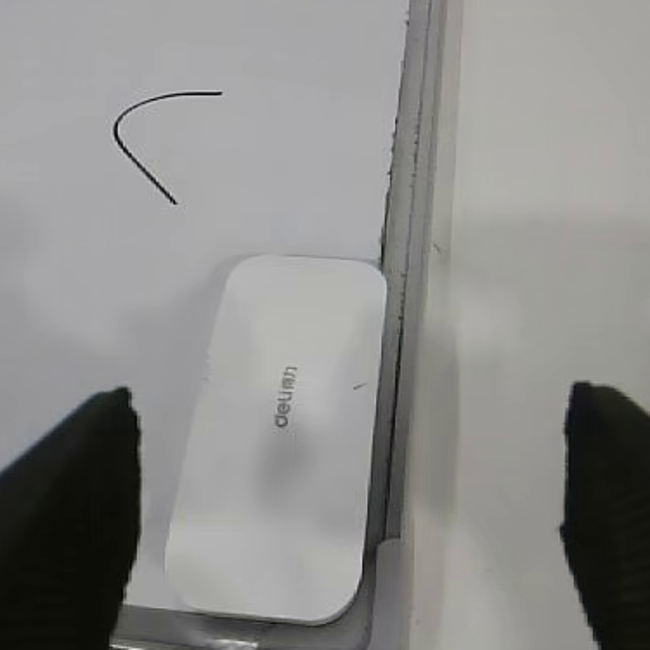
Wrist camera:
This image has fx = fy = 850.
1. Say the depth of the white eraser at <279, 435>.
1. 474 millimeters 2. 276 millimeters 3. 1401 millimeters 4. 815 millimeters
2
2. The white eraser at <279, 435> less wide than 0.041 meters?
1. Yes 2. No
2
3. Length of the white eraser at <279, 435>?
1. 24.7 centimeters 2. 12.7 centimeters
2
